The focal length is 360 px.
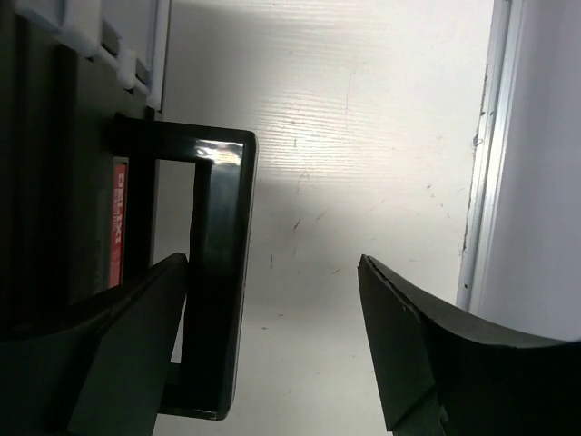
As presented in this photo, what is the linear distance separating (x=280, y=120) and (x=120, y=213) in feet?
0.707

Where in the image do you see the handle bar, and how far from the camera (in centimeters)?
[222, 273], 14.2 centimeters

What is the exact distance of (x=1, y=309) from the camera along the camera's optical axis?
0.096m

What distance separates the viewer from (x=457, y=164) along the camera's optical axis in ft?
1.114

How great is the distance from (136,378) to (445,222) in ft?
1.045

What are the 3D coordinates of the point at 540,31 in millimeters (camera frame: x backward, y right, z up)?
(-330, 234, 180)

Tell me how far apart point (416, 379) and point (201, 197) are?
0.321 feet

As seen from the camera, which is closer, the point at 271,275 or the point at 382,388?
the point at 382,388

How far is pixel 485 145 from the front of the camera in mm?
341

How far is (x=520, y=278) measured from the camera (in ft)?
1.095

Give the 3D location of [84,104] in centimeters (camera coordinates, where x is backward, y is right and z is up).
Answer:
(-11.8, -6.9, 4.0)

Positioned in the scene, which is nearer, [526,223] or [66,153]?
[66,153]

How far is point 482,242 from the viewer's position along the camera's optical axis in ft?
1.174

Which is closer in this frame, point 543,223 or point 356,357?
point 543,223

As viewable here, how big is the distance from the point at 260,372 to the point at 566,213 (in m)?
0.317

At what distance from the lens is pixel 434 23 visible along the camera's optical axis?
324 mm

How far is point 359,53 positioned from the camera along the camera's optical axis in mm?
328

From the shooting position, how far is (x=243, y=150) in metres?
0.138
